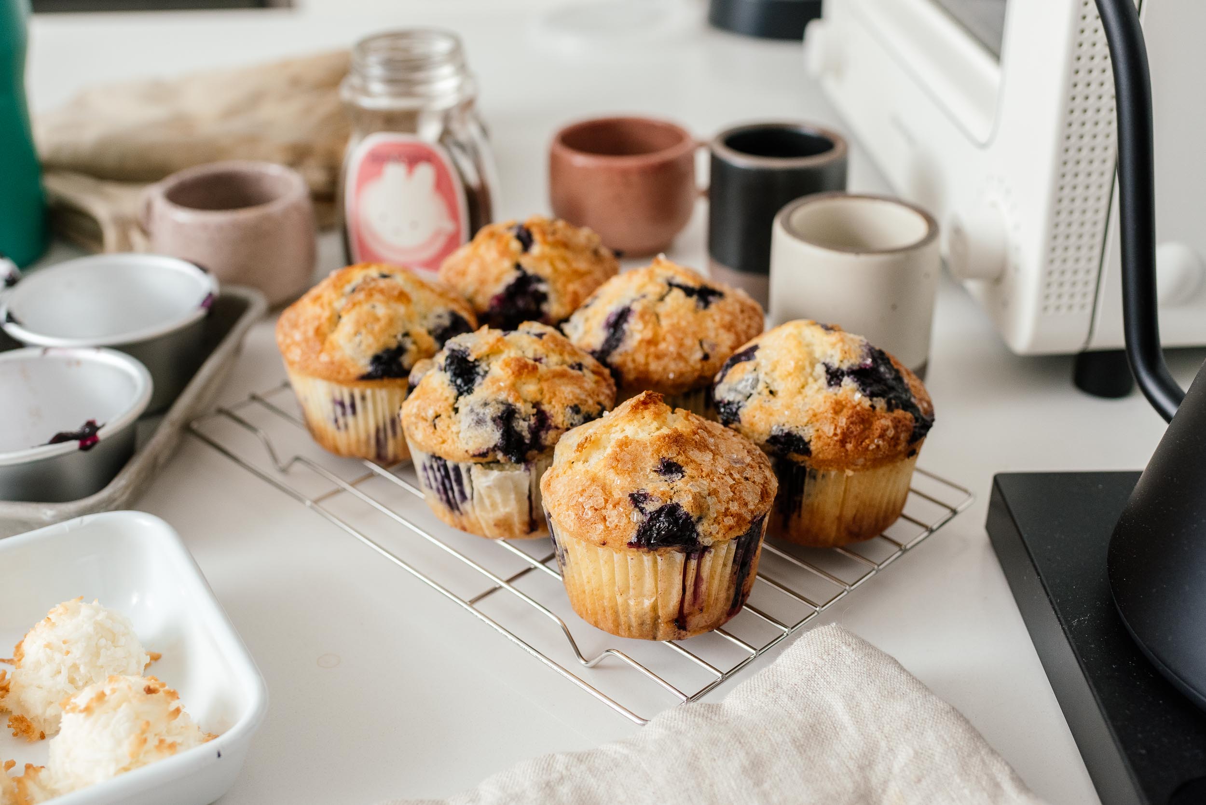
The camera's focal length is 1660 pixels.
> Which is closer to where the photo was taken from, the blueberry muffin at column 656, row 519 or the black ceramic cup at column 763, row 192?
blueberry muffin
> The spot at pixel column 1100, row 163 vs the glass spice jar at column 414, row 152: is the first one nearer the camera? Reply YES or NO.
YES
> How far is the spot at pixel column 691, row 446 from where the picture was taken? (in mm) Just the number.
572
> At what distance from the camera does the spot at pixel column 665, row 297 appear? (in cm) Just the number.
65.3
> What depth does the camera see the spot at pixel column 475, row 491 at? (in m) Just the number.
0.613
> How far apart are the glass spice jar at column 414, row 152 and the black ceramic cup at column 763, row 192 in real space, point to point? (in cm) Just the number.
15.8
